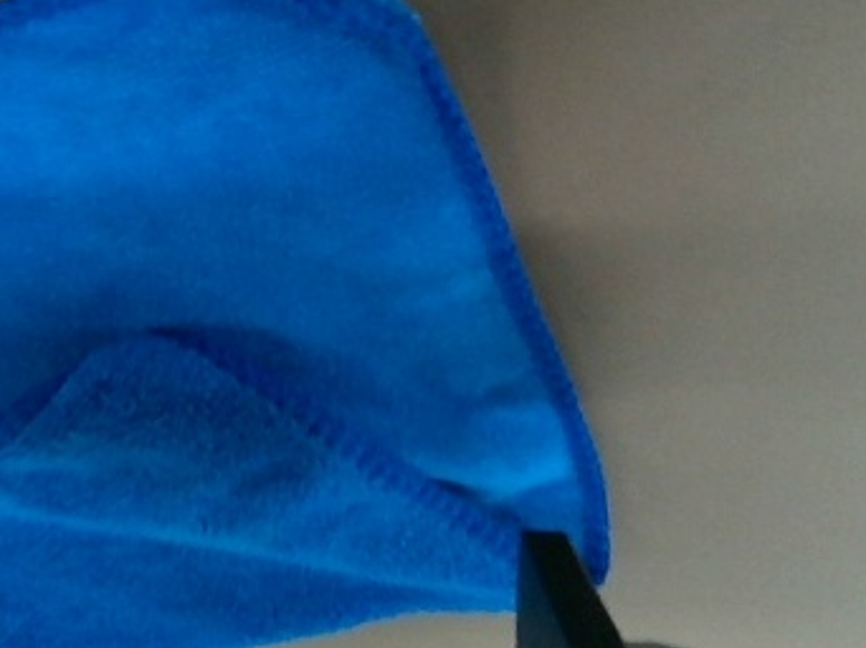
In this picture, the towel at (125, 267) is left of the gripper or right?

Left.

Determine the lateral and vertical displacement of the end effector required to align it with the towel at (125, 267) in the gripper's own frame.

25 millimeters to the left, 46 millimeters up.

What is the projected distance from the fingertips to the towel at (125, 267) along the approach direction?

Roughly 20 millimeters.

